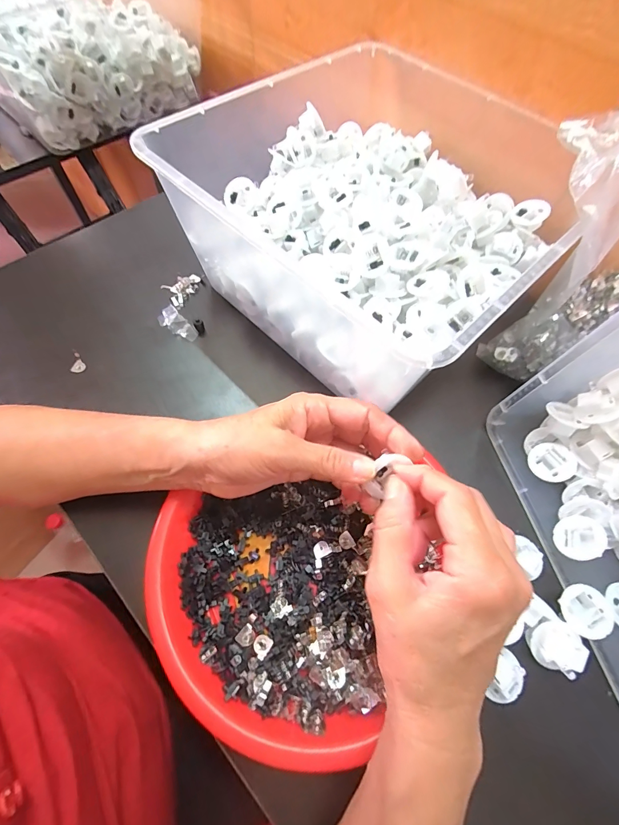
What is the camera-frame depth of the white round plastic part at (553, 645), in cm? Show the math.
Edge pixels: (528, 629), (577, 678)
True size across the line of sight: about 4.7 cm
Apparent size = sqrt((577 - 528)^2 + (678 - 629)^2) = 69 px
Focal length: about 370 px
Depth = focal length * true size / apparent size = 370 * 4.7 / 69 = 25.2 cm
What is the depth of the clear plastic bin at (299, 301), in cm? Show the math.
Edge pixels: (205, 101), (454, 361)
True size across the line of sight: about 34.4 cm
Apparent size = sqrt((454 - 205)^2 + (361 - 101)^2) = 360 px
Depth = focal length * true size / apparent size = 370 * 34.4 / 360 = 35.4 cm
